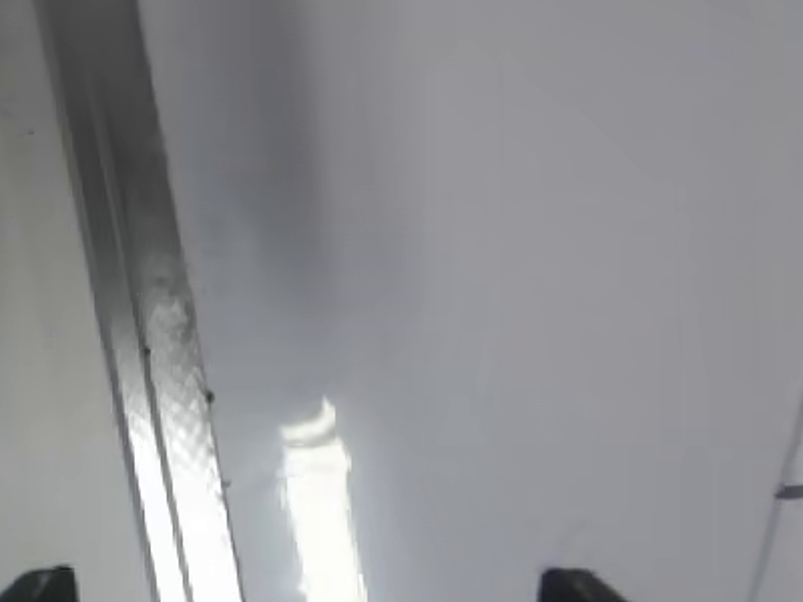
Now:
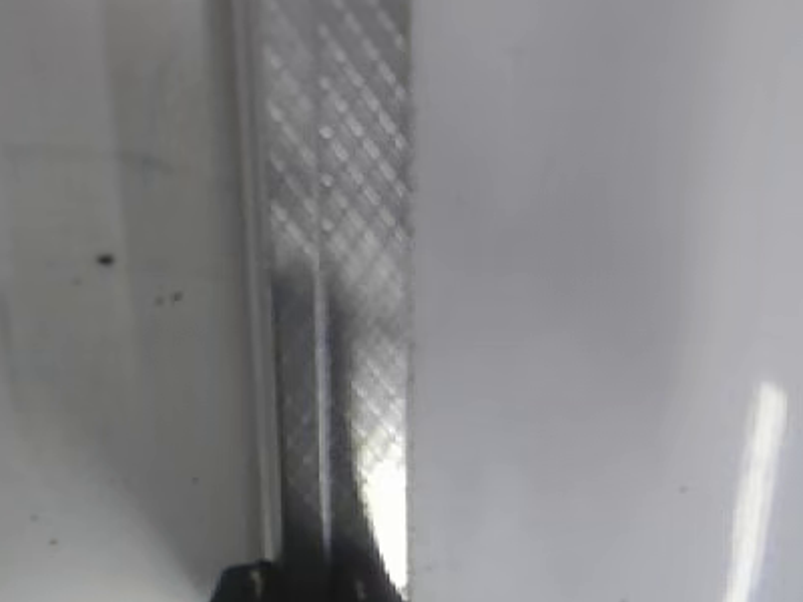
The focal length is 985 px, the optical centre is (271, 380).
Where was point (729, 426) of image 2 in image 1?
[384, 197]
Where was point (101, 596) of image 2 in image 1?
[4, 320]
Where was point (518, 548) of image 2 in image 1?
[262, 282]
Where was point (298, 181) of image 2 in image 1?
[86, 49]
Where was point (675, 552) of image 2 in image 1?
[367, 284]
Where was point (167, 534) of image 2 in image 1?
[41, 278]
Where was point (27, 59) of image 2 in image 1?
out of view
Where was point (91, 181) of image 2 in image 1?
out of view
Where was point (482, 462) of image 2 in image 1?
[229, 225]
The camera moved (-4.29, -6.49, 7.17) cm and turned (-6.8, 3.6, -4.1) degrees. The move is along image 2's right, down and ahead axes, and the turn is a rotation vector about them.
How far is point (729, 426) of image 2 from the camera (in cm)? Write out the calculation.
Match in image 1: (384, 197)
Lens distortion: small
With the camera's turn undone = (384, 197) rotated by (6.8, -3.6, 4.1) degrees = (341, 81)
Shift in x = 341 − 729 = -388 px
Pixels from centre = 341 − 271 = 70 px
Depth = (focal length × move right − pixels from centre × move ahead) / shift = (985 × (-4.29) − 70 × 7.17) / (-388) = (-4225.65 − 501.9) / (-388) = -4727.55 / (-388) = 12.2 cm
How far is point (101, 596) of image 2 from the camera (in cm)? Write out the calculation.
Match in image 1: (4, 320)
Lens distortion: small
With the camera's turn undone = (4, 320) rotated by (6.8, -3.6, 4.1) degrees = (-59, 177)
Shift in y = 177 − 596 = -419 px
Pixels from centre = 177 − 380 = -203 px
Depth = (focal length × move down − pixels from centre × move ahead) / shift = (985 × (-6.49) − (-203) × 7.17) / (-419) = (-6392.65 − (-1455.51)) / (-419) = -4937.14 / (-419) = 11.8 cm
